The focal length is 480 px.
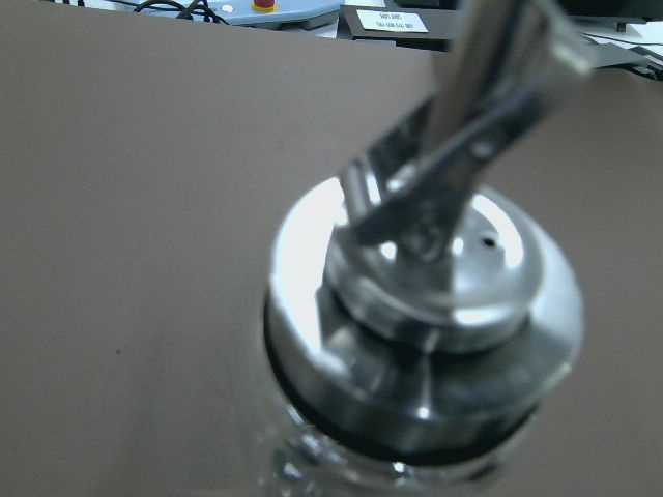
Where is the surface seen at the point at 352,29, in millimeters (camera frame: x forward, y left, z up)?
(551, -23, 251)

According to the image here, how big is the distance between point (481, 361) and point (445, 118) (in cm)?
8.8

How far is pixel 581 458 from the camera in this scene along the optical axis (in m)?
0.23

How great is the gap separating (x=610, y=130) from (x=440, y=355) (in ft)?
1.16

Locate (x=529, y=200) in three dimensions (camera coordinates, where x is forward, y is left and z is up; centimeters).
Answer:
(34.4, -14.2, 3.4)

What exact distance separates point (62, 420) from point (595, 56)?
67.1cm

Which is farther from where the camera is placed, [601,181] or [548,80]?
[601,181]

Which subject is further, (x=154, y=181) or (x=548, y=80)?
(x=154, y=181)

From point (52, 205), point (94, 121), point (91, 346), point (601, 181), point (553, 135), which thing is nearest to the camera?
point (91, 346)

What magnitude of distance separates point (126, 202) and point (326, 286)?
178 millimetres

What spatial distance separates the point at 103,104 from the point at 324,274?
270 millimetres

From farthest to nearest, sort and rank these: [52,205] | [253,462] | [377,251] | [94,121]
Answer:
[94,121]
[52,205]
[253,462]
[377,251]

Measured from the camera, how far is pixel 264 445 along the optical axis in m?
0.21

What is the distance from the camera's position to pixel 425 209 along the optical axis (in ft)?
0.47

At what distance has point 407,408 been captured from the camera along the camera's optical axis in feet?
0.53

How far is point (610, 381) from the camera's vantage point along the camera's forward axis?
25.7 centimetres

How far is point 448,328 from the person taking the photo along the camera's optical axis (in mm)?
154

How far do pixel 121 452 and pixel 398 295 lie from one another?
0.464 feet

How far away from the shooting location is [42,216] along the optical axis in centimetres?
28.1

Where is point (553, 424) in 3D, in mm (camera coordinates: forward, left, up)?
(237, -109, -88)

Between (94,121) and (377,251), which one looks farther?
(94,121)

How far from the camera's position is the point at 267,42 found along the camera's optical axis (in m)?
0.44

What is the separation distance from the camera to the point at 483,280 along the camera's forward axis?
16.1 centimetres
